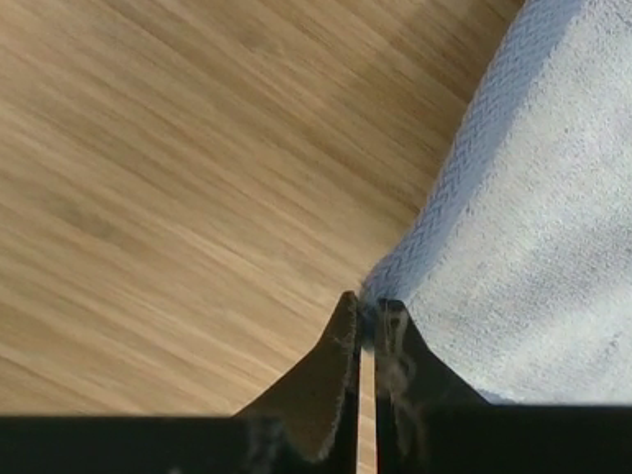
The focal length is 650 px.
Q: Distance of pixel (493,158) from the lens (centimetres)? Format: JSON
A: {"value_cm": 17.0}
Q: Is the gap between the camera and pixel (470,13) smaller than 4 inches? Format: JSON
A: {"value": false}
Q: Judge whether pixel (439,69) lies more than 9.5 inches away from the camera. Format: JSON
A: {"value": false}
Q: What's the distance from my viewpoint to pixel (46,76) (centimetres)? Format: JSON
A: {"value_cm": 17.1}
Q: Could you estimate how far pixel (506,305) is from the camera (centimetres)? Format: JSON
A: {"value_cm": 18.8}
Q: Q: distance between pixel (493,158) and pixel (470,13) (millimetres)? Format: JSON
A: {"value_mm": 39}
